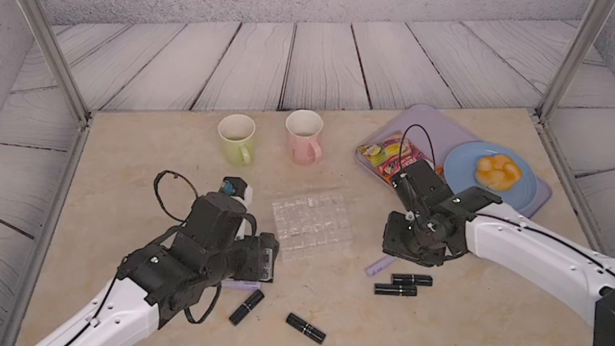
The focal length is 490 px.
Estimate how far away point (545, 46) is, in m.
1.132
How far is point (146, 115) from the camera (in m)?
1.250
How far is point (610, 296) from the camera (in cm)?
45.7
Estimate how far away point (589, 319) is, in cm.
48.6
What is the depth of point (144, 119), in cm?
124.1
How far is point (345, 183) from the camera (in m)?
1.096
